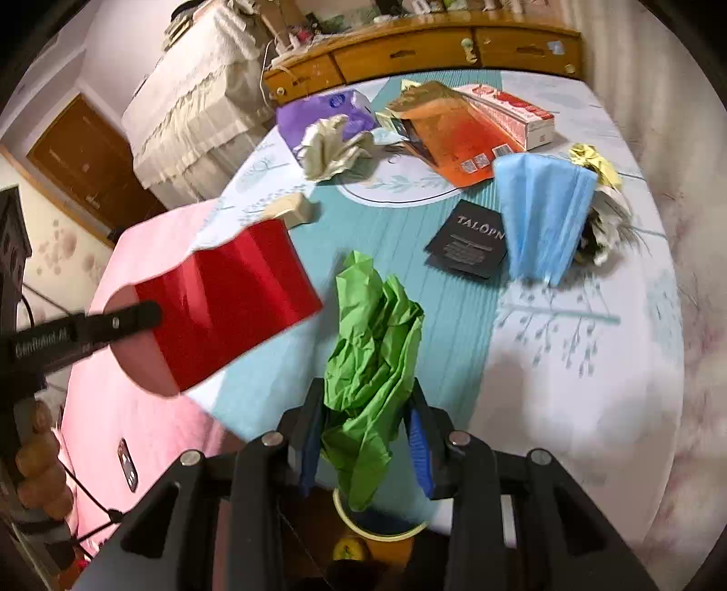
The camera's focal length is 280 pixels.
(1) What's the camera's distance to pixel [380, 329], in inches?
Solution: approx. 4.1 inches
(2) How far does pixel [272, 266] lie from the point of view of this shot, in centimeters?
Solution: approx. 19.7 centimeters
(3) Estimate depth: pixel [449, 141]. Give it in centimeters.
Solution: approx. 22.9 centimeters
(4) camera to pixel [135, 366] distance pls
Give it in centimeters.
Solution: approx. 13.6 centimeters
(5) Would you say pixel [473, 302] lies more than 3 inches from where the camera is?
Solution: yes
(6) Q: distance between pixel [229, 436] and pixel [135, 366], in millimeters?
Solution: approx. 397 millimeters
